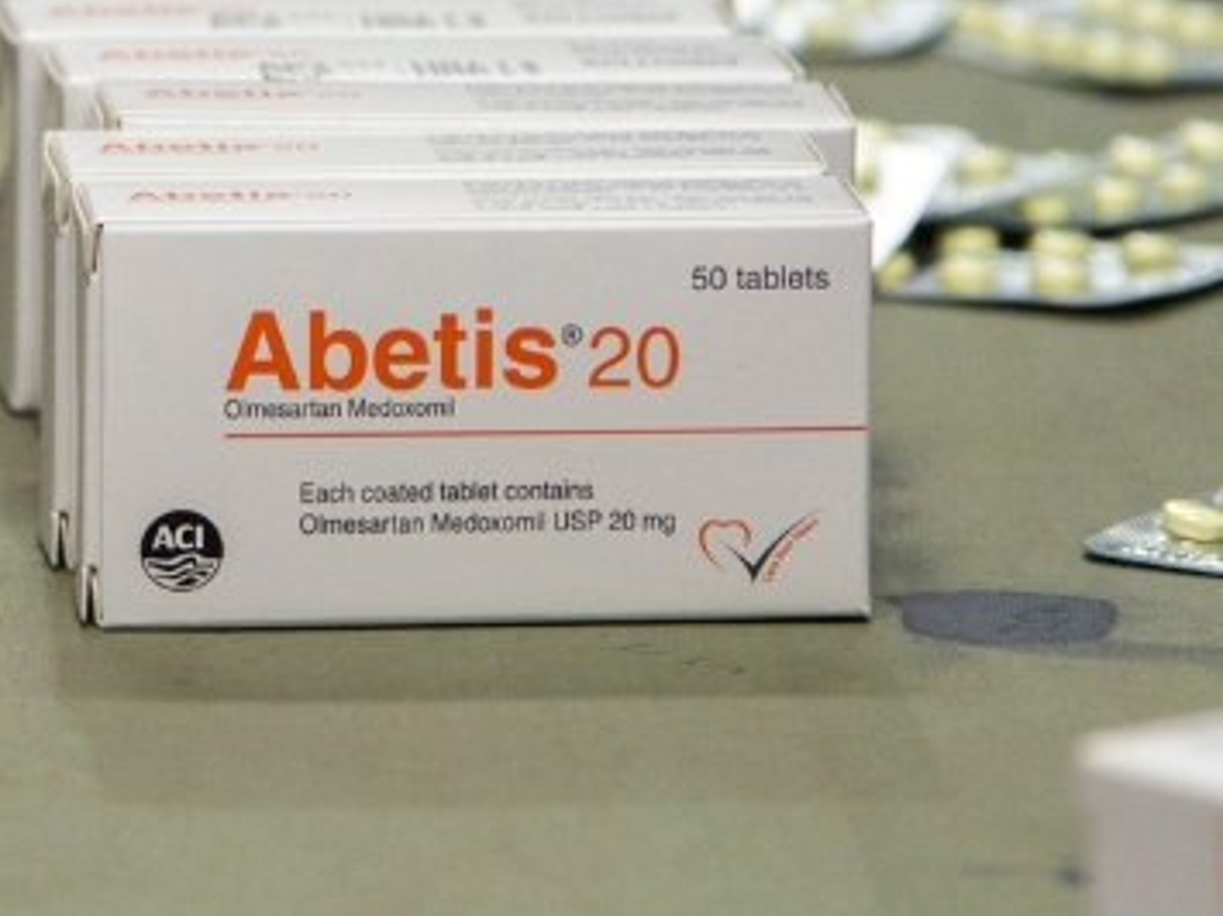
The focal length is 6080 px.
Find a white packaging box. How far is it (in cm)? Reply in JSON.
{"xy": [473, 397], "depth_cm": 86.6}
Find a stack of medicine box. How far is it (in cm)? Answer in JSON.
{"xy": [415, 270], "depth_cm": 86.2}
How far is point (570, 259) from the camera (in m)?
0.863
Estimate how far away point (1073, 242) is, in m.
0.964
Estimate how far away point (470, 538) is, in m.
0.870
